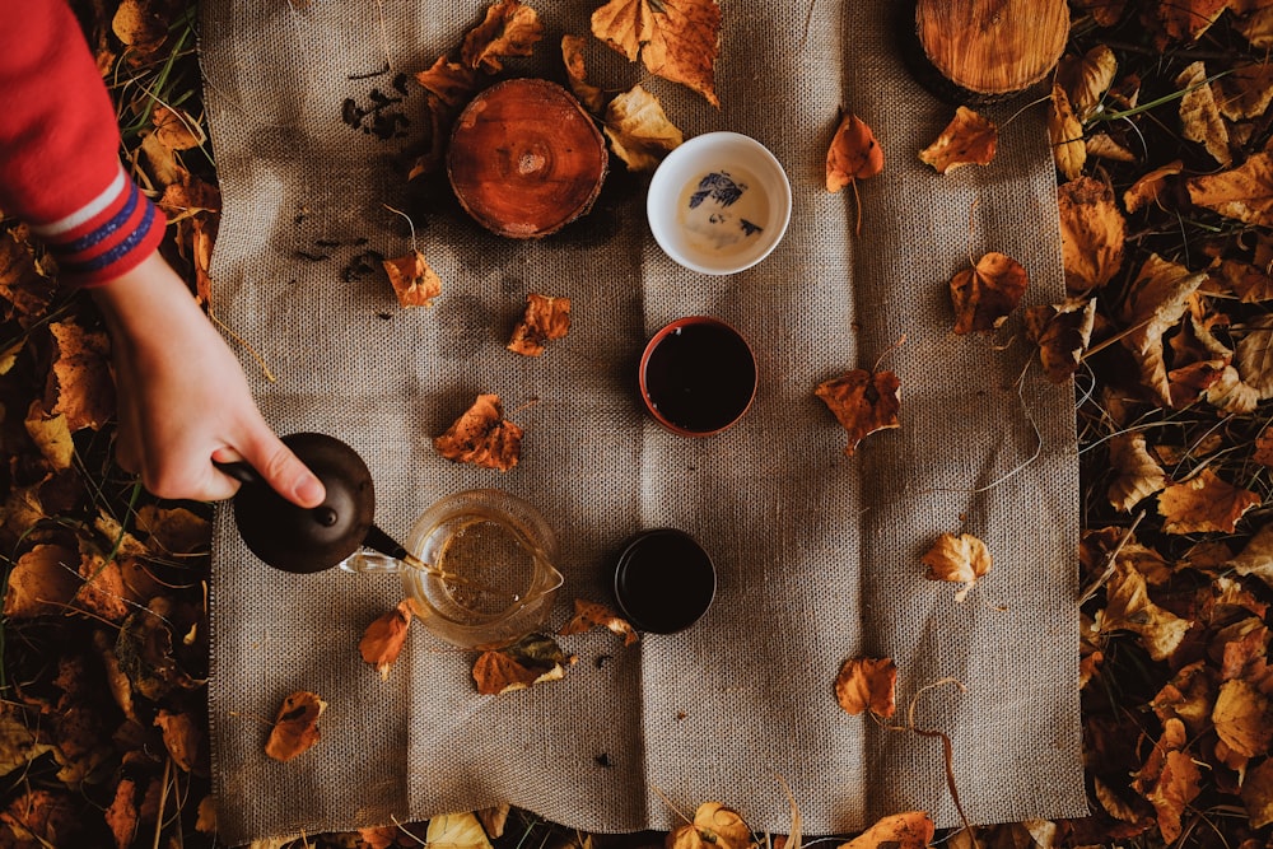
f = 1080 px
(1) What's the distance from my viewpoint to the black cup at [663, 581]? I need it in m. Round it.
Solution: 0.70
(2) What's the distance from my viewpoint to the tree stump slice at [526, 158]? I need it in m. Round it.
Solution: 0.69
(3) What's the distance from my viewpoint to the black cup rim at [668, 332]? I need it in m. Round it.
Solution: 0.71
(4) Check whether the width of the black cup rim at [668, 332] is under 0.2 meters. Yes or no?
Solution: Yes
